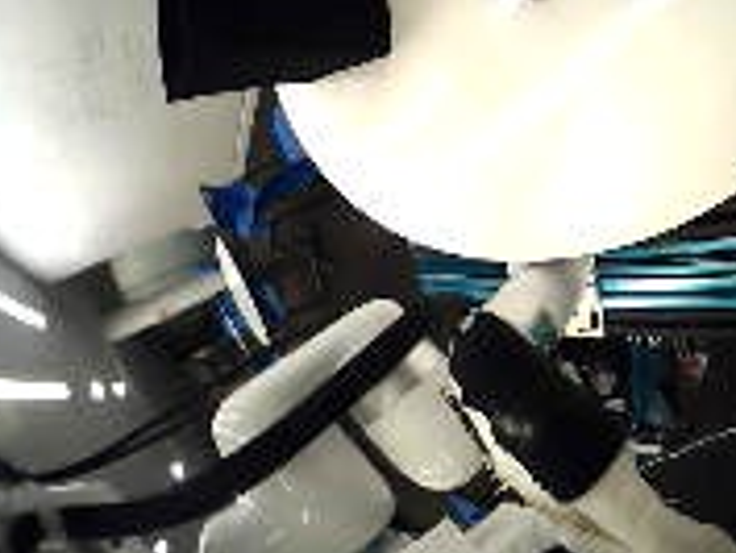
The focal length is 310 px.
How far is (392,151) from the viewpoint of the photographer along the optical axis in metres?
0.473

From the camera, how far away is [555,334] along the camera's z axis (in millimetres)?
301

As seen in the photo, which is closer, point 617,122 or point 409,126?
point 617,122

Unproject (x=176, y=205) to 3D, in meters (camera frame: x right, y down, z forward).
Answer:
(-2.608, -0.840, 3.882)

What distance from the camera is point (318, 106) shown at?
23.06 inches

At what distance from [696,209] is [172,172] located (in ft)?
13.804

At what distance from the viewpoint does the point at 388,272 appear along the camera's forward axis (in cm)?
222.9

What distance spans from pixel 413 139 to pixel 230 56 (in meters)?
0.271

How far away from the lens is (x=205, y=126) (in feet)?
9.709

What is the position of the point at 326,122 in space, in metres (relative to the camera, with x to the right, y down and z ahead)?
(-0.093, -0.305, 0.585)

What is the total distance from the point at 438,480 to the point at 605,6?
1.434 feet

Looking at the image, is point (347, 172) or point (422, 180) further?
point (347, 172)

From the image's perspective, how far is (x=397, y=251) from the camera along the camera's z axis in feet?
6.739

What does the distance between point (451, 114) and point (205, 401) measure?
5.804 m

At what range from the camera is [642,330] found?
0.327 metres

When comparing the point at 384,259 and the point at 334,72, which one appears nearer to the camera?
the point at 334,72

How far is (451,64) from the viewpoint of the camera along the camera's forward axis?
1.047 feet
